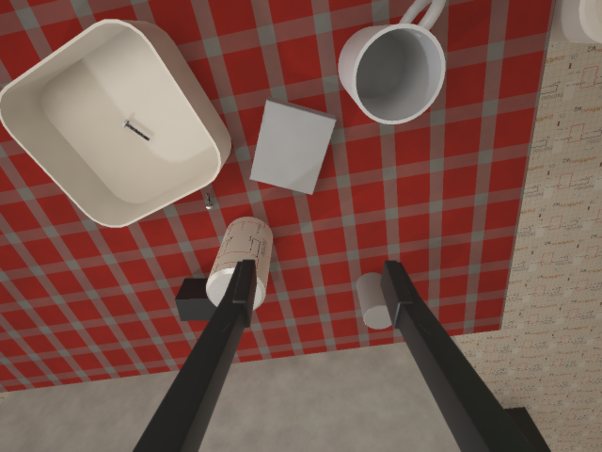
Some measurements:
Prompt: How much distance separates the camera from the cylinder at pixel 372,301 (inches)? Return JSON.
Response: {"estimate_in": 17.8}

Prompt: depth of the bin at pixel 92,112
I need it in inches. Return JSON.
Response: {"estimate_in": 15.1}

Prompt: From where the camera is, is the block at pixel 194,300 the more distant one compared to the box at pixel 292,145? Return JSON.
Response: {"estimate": true}

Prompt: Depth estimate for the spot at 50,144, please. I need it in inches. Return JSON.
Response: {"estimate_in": 14.7}

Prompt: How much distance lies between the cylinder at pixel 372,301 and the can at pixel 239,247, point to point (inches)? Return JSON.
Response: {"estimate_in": 7.8}

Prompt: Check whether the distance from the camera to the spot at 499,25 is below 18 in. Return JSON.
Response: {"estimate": true}

